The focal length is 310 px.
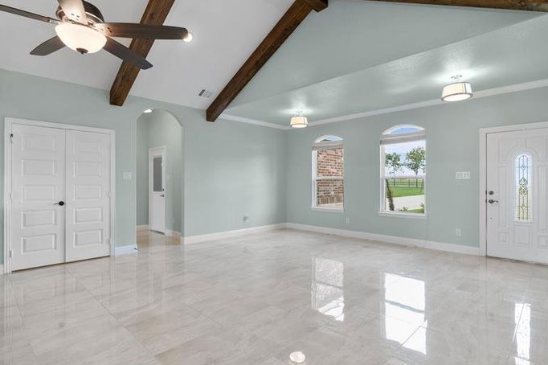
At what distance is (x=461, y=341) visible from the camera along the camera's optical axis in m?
2.48

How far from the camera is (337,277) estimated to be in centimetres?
406

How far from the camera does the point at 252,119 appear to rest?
7.33m

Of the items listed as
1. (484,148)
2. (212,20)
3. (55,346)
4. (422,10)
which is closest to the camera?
(55,346)

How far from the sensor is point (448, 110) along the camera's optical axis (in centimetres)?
552

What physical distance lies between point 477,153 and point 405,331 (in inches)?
154

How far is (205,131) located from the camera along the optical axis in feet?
21.4

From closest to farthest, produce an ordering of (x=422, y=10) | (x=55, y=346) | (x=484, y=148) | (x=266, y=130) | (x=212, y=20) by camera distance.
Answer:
(x=55, y=346), (x=422, y=10), (x=212, y=20), (x=484, y=148), (x=266, y=130)

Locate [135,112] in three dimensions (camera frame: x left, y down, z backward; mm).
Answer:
(2530, -1288, -5519)

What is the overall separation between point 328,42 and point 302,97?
1320 mm

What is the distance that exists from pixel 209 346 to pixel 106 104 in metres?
4.51

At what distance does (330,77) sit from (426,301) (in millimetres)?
3147

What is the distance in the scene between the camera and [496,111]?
502cm

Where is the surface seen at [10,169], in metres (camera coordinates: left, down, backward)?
(3.74, -0.19, -4.30)

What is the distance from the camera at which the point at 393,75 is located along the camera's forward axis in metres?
4.33

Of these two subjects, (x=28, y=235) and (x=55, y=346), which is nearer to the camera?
(x=55, y=346)

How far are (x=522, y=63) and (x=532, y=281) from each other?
276 cm

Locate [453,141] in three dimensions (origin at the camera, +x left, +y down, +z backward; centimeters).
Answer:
(-322, -75, -548)

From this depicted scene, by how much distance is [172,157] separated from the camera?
7254 millimetres

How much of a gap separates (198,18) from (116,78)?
177cm

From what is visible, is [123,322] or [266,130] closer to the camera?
[123,322]

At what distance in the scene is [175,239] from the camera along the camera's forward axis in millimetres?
6723

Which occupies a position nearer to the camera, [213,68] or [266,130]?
[213,68]
